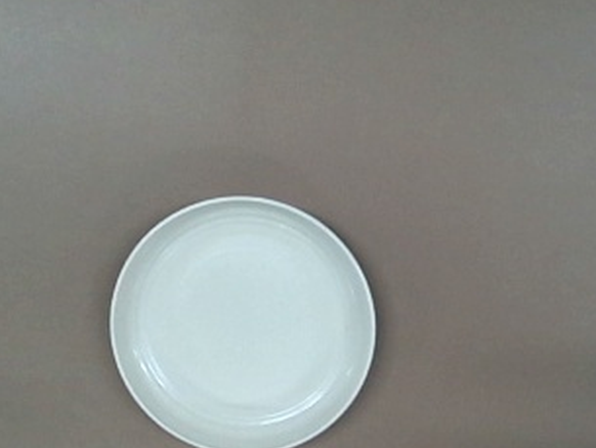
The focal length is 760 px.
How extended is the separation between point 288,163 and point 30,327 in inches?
9.55

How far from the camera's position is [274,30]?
1.861 ft

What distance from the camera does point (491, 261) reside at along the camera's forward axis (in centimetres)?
57.3

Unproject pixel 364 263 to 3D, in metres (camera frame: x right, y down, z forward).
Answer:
(0.051, 0.031, 0.578)

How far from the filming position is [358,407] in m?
0.588

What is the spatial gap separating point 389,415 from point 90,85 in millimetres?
341

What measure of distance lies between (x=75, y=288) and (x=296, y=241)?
17.9 cm

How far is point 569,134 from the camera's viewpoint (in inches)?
22.12

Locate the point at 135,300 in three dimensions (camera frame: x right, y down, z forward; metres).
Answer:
(-0.124, 0.059, 0.576)

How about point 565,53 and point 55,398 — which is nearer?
point 565,53

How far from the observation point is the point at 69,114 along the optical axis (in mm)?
581

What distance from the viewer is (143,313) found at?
1.903 feet

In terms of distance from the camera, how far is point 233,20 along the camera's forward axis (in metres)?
0.568

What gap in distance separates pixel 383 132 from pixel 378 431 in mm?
233

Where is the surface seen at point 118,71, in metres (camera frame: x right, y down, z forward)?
(-0.133, -0.112, 0.576)

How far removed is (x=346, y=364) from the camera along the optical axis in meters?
0.571

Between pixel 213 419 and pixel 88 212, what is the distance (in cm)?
18.8

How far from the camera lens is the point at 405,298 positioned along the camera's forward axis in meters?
0.578

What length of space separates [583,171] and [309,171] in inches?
8.01
